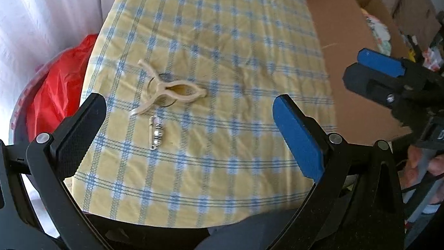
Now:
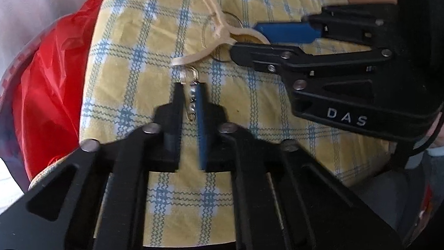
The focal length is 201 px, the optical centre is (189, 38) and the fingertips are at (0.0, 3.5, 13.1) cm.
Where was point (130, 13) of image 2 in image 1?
[107, 70]
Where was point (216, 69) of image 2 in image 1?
[160, 114]
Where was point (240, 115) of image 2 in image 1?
[173, 146]
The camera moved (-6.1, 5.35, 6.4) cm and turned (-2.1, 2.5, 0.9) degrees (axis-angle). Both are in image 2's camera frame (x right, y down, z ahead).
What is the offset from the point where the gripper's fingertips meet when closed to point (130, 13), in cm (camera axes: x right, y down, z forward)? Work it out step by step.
In image 1: (107, 70)
Lens distortion: too large to triangulate
Estimated depth ≈ 16.3 cm
Right of the camera = (x − centre x) × depth ÷ focal length = (130 − 189) × 16.3 ÷ 201 = -4.8 cm
Down from the camera = (y − centre y) × depth ÷ focal length = (13 − 38) × 16.3 ÷ 201 = -2.0 cm
Offset = (right, down, depth) − fingertips = (-4.8, -2.0, 16.3) − (0.0, 3.5, 13.1) = (-4.8, -5.5, 3.2) cm
Between the fingers? no
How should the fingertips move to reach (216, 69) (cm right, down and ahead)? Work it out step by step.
In image 1: (160, 114)
Lens distortion: small
Without the rotation = (160, 114) rotated by (2.1, -2.5, -0.9) degrees = (153, 107)
Disparity in x = 153 − 216 = -63 px
Pixels from centre = 153 − 189 = -36 px
Depth = (focal length × move right − pixels from centre × move ahead) ÷ disparity = (201 × (-6.1) − (-36) × 6.4) ÷ (-63) = (-1226.1 − (-230.4)) ÷ (-63) = -995.7 ÷ (-63) = 15.8 cm
Right of the camera = (x − centre x) × depth ÷ focal length = (216 − 189) × 15.8 ÷ 201 = 2.1 cm
Down from the camera = (y − centre y) × depth ÷ focal length = (69 − 38) × 15.8 ÷ 201 = 2.4 cm
Offset = (right, down, depth) − fingertips = (2.1, 2.4, 15.8) − (0.0, 3.5, 13.1) = (2.1, -1.1, 2.7) cm
Between the fingers? no
